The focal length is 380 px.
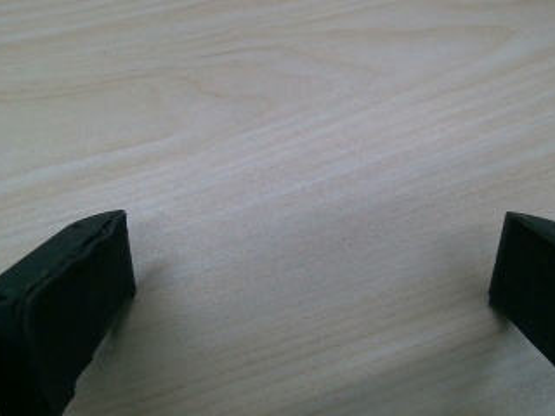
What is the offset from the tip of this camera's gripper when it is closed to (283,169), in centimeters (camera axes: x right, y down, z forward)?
(-0.8, -1.8, 0.1)

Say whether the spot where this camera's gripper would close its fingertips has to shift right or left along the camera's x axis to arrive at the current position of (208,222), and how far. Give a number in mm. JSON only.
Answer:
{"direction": "left", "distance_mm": 29}

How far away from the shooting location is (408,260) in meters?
0.101

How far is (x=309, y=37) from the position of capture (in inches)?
5.45

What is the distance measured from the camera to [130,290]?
0.094 metres

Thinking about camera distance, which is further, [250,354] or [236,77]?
[236,77]

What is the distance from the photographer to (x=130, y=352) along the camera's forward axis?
9.1 centimetres

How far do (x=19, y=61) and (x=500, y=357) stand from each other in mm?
177

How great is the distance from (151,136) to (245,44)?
5.0 centimetres

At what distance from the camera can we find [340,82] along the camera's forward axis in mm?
129

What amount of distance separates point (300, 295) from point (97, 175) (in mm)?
70

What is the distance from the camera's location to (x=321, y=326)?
9.4 cm

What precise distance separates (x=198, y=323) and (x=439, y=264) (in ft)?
0.213

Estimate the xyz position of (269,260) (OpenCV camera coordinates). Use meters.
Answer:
(-0.002, 0.014, 0.101)

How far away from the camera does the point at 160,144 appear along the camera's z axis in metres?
0.118

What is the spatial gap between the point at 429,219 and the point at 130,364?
0.286 feet

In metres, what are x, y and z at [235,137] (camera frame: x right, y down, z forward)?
(-0.013, -0.022, 0.119)

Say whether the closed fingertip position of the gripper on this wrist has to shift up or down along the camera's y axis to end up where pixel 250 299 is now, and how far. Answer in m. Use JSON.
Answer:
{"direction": "down", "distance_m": 0.017}

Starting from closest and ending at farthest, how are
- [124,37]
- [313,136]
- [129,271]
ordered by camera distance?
[129,271] → [313,136] → [124,37]

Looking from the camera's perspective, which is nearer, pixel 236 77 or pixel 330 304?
pixel 330 304

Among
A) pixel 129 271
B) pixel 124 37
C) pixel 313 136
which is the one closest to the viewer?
pixel 129 271

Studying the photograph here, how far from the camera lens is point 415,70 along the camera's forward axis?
131mm

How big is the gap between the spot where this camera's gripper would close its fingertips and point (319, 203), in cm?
0.9

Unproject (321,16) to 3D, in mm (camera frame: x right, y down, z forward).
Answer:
(17, -74, 144)

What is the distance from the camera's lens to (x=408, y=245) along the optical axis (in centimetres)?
10.3

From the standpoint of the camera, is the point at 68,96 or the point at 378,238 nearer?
the point at 378,238

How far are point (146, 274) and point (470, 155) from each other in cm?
10.2
